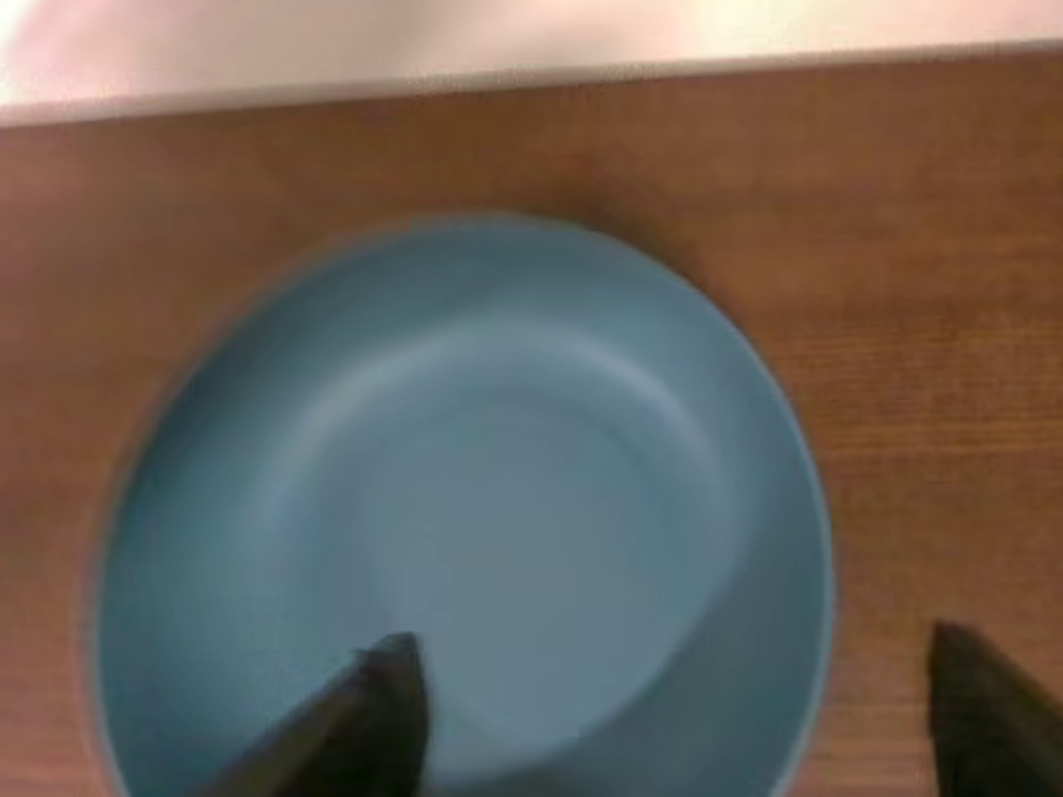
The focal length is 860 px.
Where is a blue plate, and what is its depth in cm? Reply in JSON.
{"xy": [472, 458], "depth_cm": 28.5}
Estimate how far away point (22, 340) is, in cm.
31.8
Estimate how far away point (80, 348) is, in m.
0.314
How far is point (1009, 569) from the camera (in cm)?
25.9
